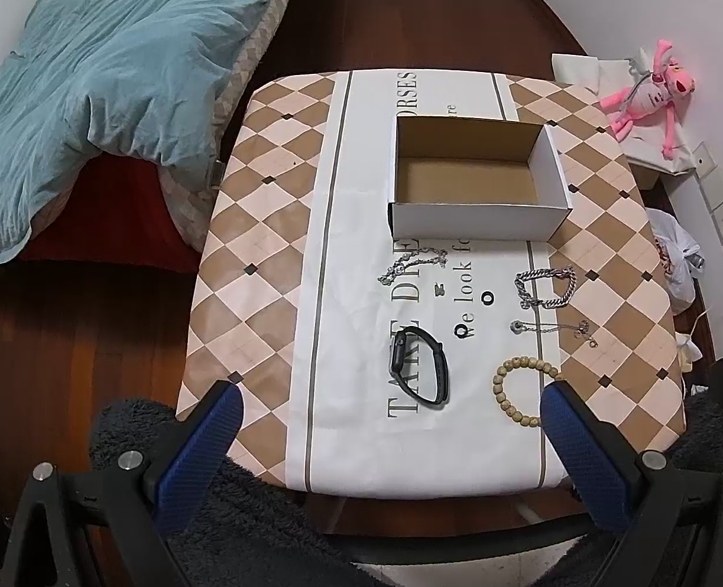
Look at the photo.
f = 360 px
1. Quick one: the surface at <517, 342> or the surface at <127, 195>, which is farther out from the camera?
The surface at <127, 195> is the more distant one.
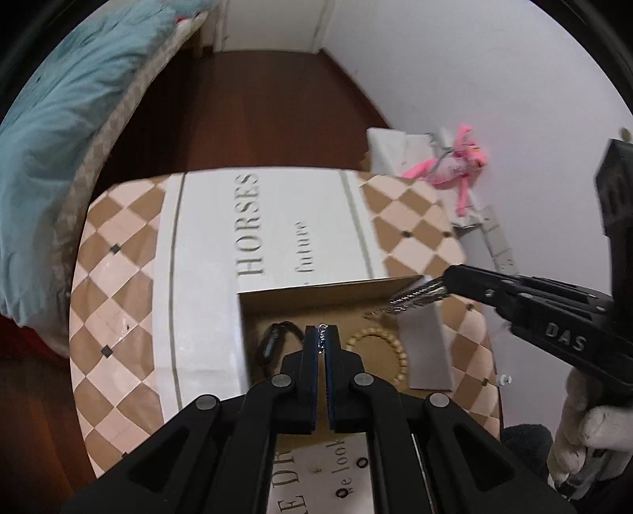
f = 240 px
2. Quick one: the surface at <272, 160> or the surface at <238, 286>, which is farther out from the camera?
The surface at <272, 160> is the more distant one.
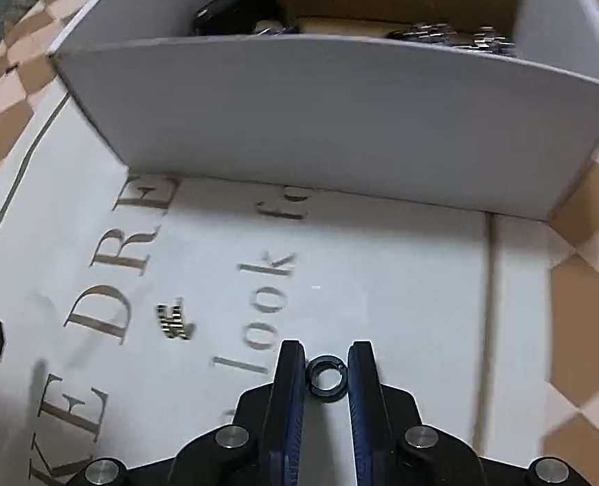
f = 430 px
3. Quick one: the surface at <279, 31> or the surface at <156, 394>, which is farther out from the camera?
The surface at <279, 31> is the more distant one.
